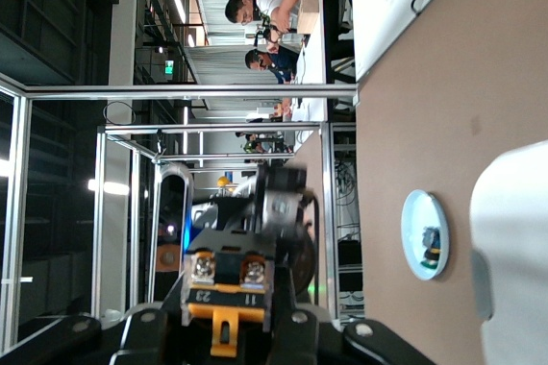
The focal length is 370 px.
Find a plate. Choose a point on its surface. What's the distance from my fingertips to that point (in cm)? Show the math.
Where the fingertips would meet: pixel (238, 289), depth ≈ 16.4 cm
Plate: pixel (424, 220), depth ≈ 79.3 cm
Forward = object depth - fingertip depth = 79.3 - 16.4 = 62.9 cm
Right of the fingertips ≈ 35.7 cm
Down from the fingertips ≈ 8.2 cm
Distance = √(forward² + right² + down²) = √(62.9² + 35.7² + 8.2²) = 72.8 cm
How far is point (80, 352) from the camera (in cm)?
10.2
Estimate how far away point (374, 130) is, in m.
1.158
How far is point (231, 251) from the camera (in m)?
0.126
